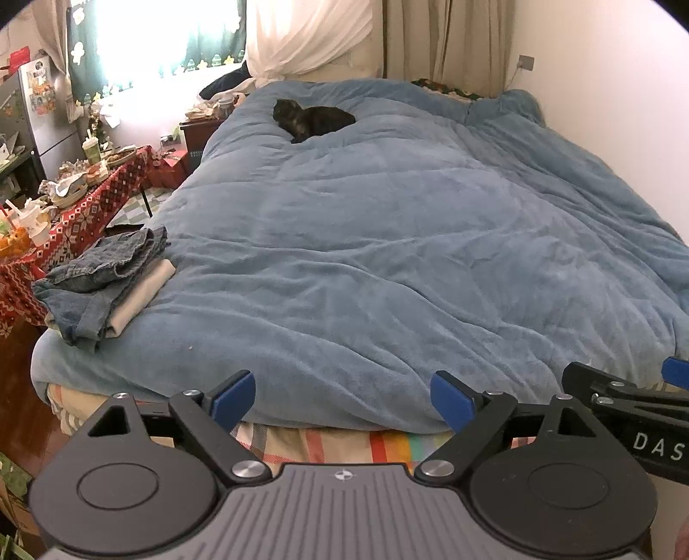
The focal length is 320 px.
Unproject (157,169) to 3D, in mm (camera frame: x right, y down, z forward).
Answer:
(-1255, -844, 1721)

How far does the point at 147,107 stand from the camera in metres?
2.014

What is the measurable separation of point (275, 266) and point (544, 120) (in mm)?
1644

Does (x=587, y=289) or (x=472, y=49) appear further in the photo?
(x=472, y=49)

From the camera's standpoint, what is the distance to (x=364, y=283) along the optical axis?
0.481 meters

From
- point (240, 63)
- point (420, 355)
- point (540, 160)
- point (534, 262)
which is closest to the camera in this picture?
point (420, 355)

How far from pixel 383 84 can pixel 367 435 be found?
178.5 centimetres

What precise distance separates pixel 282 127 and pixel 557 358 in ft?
4.480

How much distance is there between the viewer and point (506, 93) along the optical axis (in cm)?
134.5

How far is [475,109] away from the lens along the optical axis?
1.457 m

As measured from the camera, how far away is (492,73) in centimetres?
154.8

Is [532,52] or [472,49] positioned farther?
[472,49]

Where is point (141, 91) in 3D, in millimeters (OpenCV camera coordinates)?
(-1776, -1784, 1895)

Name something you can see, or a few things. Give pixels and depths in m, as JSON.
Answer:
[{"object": "red patterned cloth", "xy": [82, 202], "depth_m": 0.936}, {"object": "dark cat", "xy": [311, 118], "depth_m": 1.267}, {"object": "striped sheet", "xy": [339, 443], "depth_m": 0.357}]

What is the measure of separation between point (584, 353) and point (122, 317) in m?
0.650

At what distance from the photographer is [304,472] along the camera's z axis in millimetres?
59

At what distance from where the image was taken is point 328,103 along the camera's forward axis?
146.7 centimetres

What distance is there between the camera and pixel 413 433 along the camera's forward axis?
1.206ft
